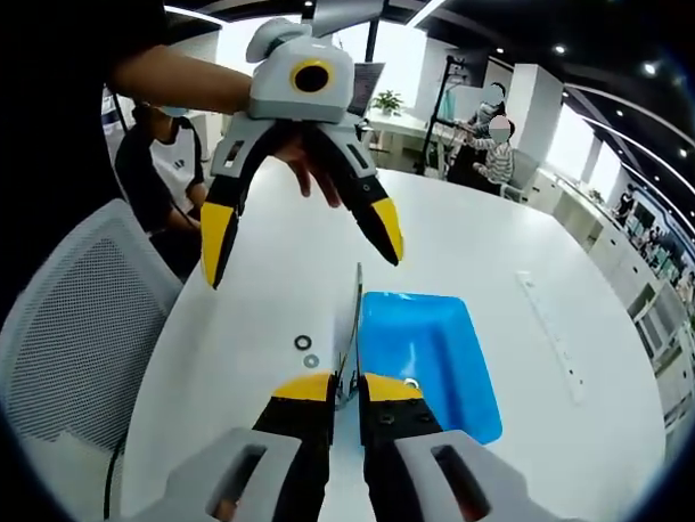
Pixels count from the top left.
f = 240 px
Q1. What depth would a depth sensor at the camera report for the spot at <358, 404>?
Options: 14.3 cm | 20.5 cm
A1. 20.5 cm

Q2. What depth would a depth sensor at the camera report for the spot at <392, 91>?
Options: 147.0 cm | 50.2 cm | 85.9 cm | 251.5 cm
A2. 251.5 cm

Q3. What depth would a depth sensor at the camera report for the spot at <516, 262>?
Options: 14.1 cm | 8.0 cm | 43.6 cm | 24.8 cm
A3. 43.6 cm

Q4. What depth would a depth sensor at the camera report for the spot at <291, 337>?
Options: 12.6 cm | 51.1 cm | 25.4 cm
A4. 25.4 cm

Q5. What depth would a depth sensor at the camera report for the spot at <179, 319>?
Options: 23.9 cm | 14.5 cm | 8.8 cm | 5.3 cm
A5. 23.9 cm

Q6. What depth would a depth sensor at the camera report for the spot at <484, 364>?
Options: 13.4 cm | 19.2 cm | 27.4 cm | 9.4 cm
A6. 19.2 cm

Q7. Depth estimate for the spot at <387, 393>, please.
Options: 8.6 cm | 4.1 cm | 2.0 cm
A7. 8.6 cm

